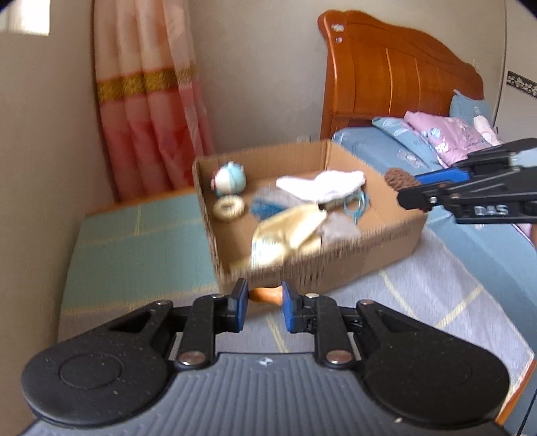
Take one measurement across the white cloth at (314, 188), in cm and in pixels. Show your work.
Physical size ~ 12.2 cm
Edges: (286, 192), (365, 181)
Size in the image = sqrt((365 - 286)**2 + (192 - 181)**2) = 80 px
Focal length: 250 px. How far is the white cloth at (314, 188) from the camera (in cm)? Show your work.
Depth = focal length * physical size / size in the image = 250 * 12.2 / 80 = 38.1 cm
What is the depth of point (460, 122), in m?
0.909
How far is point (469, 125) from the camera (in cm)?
92.3
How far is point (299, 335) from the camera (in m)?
0.232
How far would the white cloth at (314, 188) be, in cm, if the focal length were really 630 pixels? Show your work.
Depth = focal length * physical size / size in the image = 630 * 12.2 / 80 = 96.1 cm
